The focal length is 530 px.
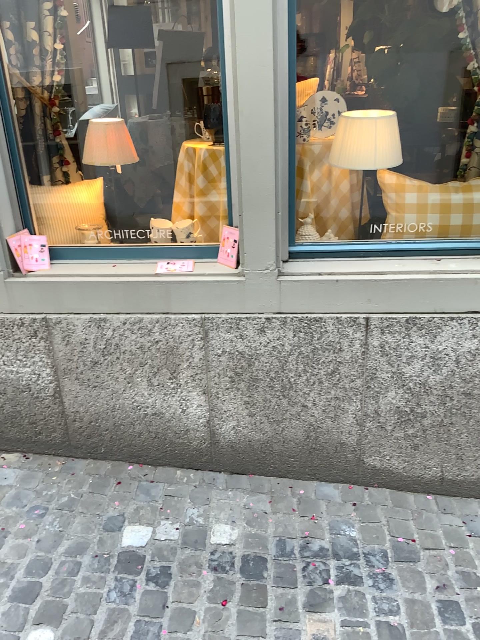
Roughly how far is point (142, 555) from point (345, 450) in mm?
895

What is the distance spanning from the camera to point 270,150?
73.5 inches

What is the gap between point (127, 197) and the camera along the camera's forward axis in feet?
12.3

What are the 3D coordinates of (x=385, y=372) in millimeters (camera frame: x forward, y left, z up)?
(2055, -565, -230)

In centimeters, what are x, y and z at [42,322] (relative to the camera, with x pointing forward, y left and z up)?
(212, 78, -4)

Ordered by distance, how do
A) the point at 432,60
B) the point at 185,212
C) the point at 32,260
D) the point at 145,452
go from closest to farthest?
the point at 32,260, the point at 145,452, the point at 185,212, the point at 432,60

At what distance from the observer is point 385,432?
7.07 feet

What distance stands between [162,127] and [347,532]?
263 centimetres

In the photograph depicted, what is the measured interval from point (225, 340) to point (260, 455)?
55 cm

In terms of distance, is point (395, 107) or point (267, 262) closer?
point (267, 262)

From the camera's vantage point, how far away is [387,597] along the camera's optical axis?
176 cm

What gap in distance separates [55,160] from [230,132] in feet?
2.95

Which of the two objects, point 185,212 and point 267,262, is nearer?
point 267,262

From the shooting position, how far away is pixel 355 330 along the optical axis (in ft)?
6.59

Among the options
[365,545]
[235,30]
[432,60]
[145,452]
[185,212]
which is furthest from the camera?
[432,60]

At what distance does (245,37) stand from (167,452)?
1626 millimetres

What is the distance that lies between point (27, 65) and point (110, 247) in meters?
0.76

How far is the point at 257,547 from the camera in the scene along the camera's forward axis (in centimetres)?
193

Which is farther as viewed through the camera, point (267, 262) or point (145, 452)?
point (145, 452)

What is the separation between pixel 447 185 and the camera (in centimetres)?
207

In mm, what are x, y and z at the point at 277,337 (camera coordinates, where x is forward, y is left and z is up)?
(2045, -148, -94)

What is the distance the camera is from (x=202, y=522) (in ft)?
6.64

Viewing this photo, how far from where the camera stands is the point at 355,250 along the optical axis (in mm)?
2043
